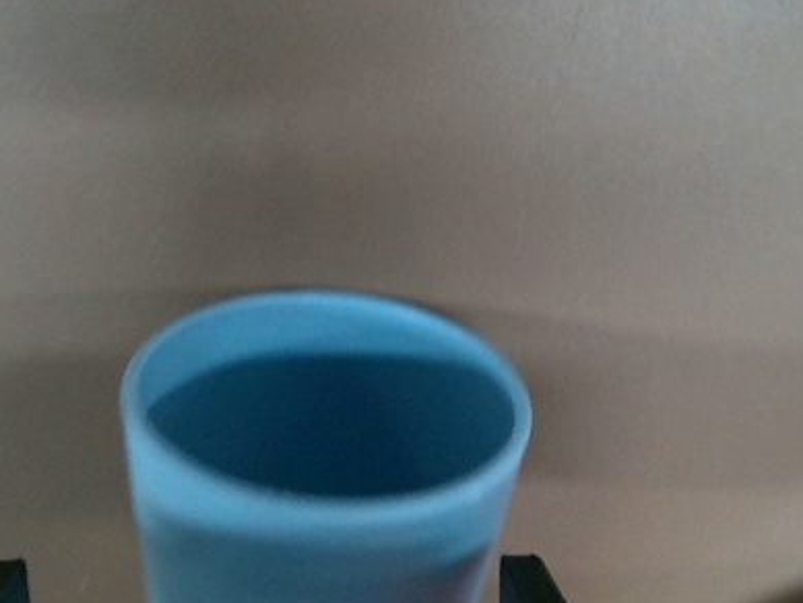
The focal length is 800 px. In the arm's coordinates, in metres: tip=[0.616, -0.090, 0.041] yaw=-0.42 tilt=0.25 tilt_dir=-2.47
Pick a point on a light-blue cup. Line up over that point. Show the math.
Light-blue cup: pixel (325, 440)
Spot straight below the gripper: (266, 570)
Error right in the image ≈ 0.009 m
Error up in the image ≈ 0.011 m
Image right, in the arm's axes = (cos(yaw), sin(yaw)) = (cos(-0.42), sin(-0.42)) = (0.913, -0.408)
Image up, in the arm's axes = (-sin(yaw), cos(yaw)) = (0.408, 0.913)
Move = error right × image right + error up × image up = 0.009 × (0.913, -0.408) + 0.011 × (0.408, 0.913) = (0.013, 0.006) m
Target = tip + move = (0.616, -0.090) + (0.013, 0.006) = (0.629, -0.084) m
Distance to move = √(0.013² + 0.006²) = 0.014 m
Lined up already (within 0.02 m)? 0.014 < 0.02, so yes
